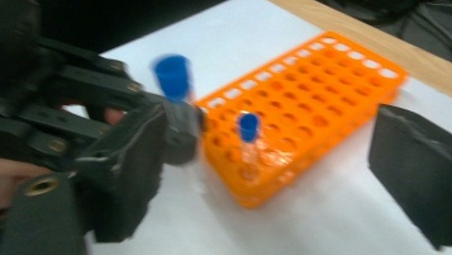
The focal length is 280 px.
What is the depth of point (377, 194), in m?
0.270
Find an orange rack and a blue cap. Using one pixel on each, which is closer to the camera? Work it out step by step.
Orange rack: pixel (315, 91), depth ≈ 30.4 cm
Blue cap: pixel (248, 121), depth ≈ 19.6 cm
Compare the depths: 19.6 < 30.4
Closer to the camera: blue cap
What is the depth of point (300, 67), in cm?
33.7
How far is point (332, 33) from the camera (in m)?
0.375
